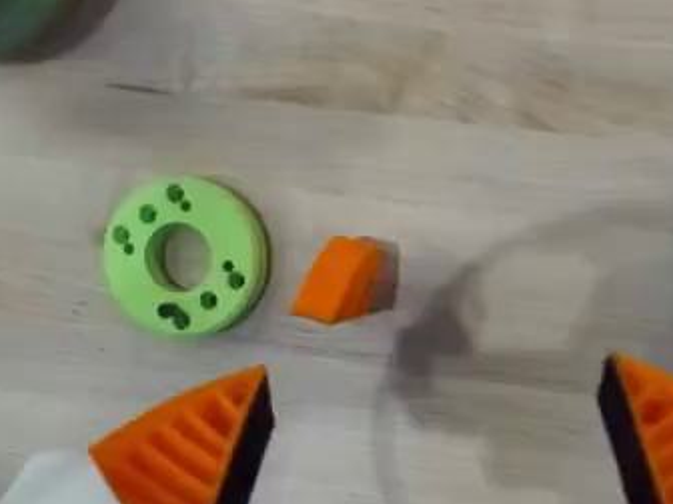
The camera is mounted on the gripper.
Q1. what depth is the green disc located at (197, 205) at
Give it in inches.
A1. roughly 15.6in

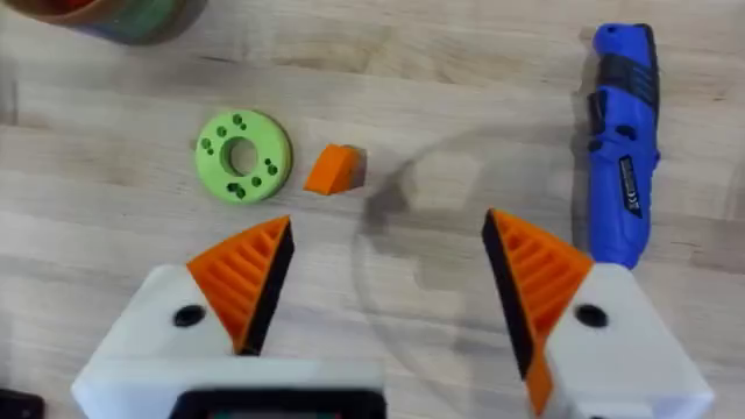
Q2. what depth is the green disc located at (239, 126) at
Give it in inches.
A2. roughly 15.8in

